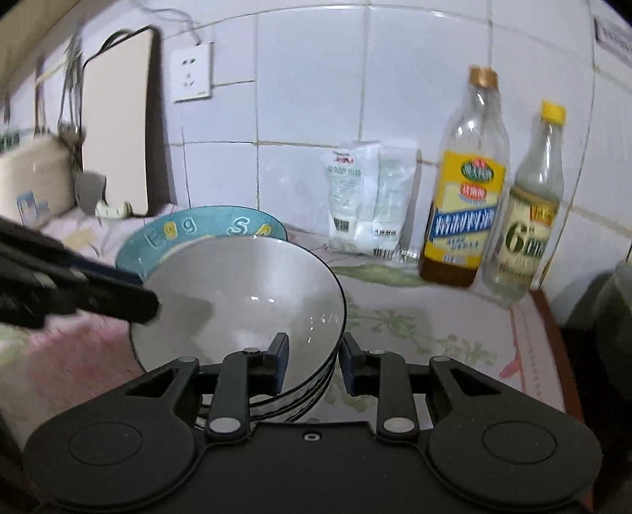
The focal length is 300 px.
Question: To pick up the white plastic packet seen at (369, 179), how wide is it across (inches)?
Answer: 3.9 in

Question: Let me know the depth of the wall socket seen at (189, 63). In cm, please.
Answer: 34.8 cm

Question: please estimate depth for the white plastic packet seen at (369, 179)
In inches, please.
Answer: 13.3 in

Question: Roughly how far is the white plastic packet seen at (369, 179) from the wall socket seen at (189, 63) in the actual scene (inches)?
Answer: 13.4 in

